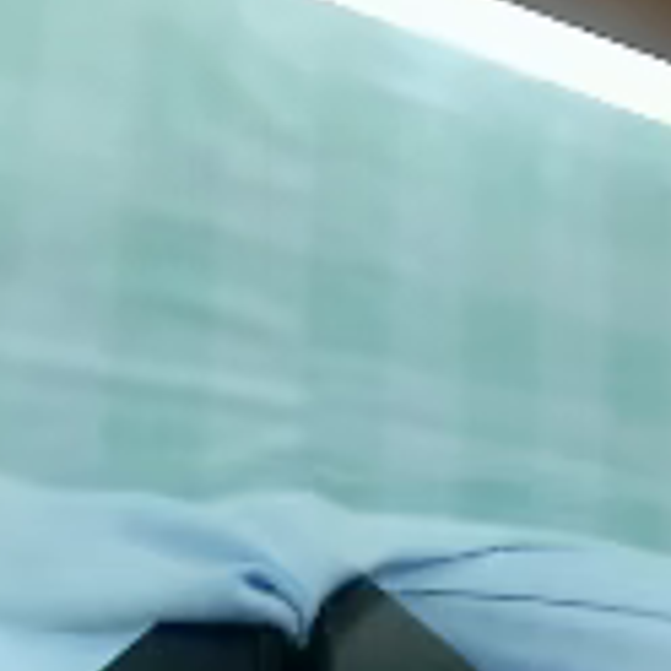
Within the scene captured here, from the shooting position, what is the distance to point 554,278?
0.58m

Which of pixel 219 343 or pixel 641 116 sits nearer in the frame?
pixel 219 343

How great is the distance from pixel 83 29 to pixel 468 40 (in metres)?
0.18

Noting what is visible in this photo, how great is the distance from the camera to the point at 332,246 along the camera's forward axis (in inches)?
20.74

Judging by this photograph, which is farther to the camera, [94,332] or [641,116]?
[641,116]

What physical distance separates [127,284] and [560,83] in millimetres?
241

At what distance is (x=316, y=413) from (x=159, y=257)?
0.09m

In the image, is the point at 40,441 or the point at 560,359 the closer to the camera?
the point at 40,441

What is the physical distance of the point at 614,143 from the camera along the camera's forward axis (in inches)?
24.18

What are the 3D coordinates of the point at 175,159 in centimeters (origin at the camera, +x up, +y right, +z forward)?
(6.8, -6.1, 50.2)

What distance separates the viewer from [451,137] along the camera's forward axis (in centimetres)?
56.9

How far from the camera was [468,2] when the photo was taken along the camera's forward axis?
0.58 metres

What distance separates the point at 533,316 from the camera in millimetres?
568

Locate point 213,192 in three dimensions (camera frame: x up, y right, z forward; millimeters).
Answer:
(56, -47, 507)

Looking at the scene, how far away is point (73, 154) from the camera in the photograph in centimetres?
48.2

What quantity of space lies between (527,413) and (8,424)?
0.732 feet

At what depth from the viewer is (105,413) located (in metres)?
0.46

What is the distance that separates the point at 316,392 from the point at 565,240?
15.0 centimetres

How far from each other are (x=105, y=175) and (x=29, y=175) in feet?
0.10

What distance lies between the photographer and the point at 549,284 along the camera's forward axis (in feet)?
1.89

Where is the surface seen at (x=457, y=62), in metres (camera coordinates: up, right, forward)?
(0.121, 0.054, 0.581)
